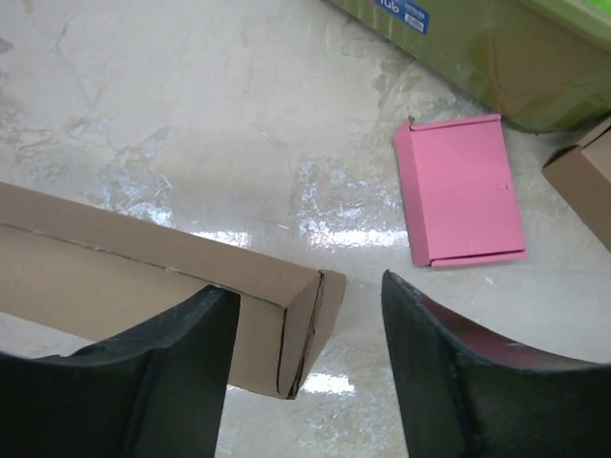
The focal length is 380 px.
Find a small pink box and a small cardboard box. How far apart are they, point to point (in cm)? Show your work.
Small pink box: at (459, 196), depth ≈ 32.6 cm
Small cardboard box: at (578, 169), depth ≈ 30.1 cm
Difference across the image ≈ 8.9 cm
Depth difference = 32.6 - 30.1 = 2.5 cm
Distance = sqrt(difference across the image^2 + depth difference^2) = sqrt(8.9^2 + 2.5^2) = 9.2 cm
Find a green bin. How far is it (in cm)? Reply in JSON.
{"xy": [533, 57], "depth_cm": 24.7}
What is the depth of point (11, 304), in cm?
18.9
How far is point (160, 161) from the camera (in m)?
0.396
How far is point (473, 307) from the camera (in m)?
0.337
